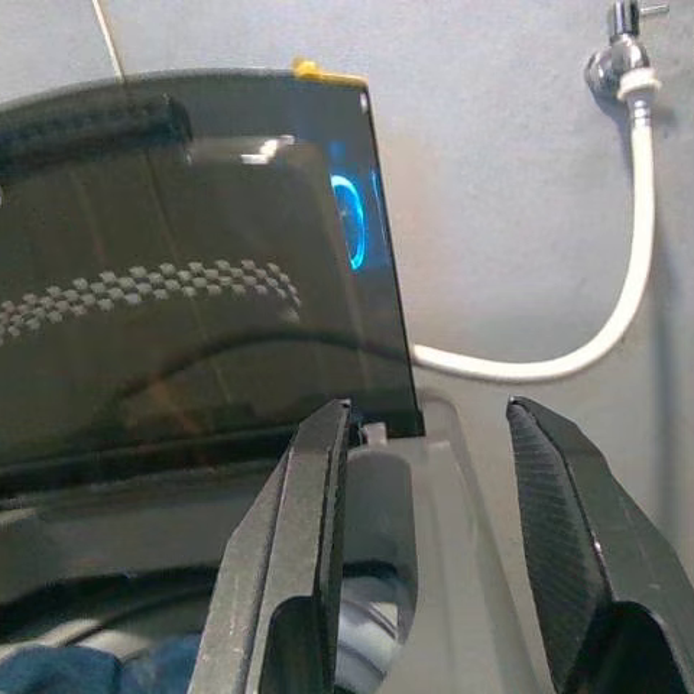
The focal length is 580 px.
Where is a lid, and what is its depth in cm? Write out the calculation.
Position in the image: (152, 260)
Edge pixels: (133, 81), (164, 448)
Apparent size = sqrt((164 - 133)^2 + (448 - 81)^2) = 368 px
True size ≈ 27.8 cm
Depth = focal length * true size / apparent size = 580 * 27.8 / 368 = 43.8 cm
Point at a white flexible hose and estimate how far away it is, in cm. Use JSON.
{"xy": [636, 93], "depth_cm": 55.2}
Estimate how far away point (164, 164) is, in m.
0.423
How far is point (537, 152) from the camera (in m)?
0.580
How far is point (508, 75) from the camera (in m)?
0.572
